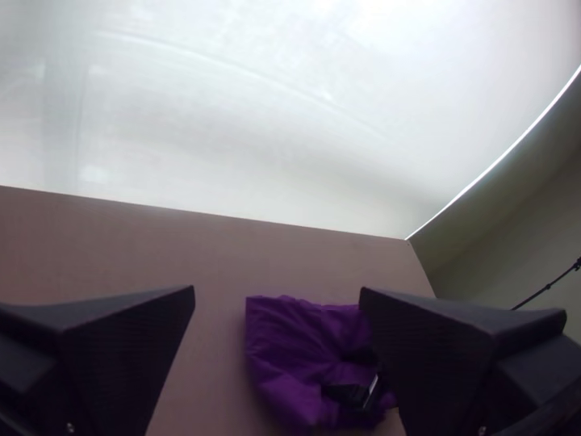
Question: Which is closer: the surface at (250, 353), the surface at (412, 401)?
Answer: It's the surface at (412, 401).

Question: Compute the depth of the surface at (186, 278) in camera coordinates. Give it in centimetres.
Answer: 39.2 cm from the camera.

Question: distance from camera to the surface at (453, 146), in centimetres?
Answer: It's about 73.6 cm away.

